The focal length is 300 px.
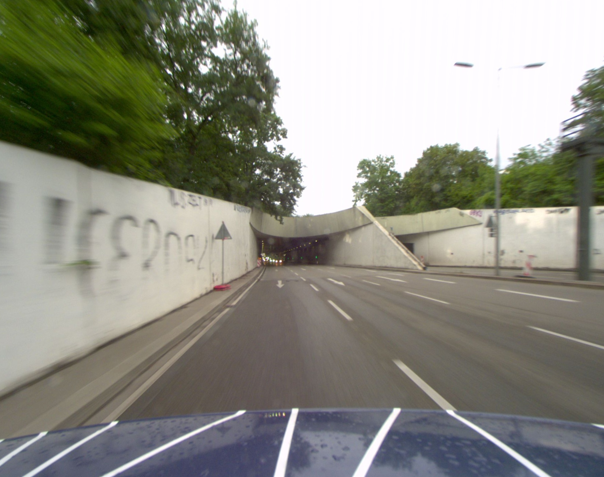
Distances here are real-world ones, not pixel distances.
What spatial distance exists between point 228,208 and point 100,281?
495 inches

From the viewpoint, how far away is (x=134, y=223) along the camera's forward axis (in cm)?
599

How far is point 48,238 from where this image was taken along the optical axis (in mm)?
3771

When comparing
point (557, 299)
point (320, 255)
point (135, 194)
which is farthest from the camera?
point (320, 255)

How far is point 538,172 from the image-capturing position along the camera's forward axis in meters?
30.0

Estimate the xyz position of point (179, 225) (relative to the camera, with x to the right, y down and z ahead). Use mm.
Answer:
(-3570, -371, 8694)

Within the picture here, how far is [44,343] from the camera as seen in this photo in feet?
11.7

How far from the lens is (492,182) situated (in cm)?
3806

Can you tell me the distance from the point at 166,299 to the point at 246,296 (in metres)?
5.42

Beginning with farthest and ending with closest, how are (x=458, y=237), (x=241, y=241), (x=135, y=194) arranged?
1. (x=458, y=237)
2. (x=241, y=241)
3. (x=135, y=194)

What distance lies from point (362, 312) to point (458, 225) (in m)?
35.9

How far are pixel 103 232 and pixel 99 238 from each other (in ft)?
0.52

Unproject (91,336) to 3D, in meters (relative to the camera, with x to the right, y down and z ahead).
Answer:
(-3.24, 1.50, 4.47)

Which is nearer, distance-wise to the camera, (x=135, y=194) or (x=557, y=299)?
(x=135, y=194)

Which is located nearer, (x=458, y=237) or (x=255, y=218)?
(x=255, y=218)

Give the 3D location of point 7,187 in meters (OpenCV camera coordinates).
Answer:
(-3.22, -0.55, 3.26)

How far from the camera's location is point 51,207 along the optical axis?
3.88m

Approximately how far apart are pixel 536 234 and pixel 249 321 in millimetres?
31007

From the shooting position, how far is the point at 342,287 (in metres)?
15.4

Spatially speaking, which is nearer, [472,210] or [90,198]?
[90,198]

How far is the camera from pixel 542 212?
2793 centimetres

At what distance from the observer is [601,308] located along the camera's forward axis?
797 cm

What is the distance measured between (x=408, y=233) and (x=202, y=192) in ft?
120
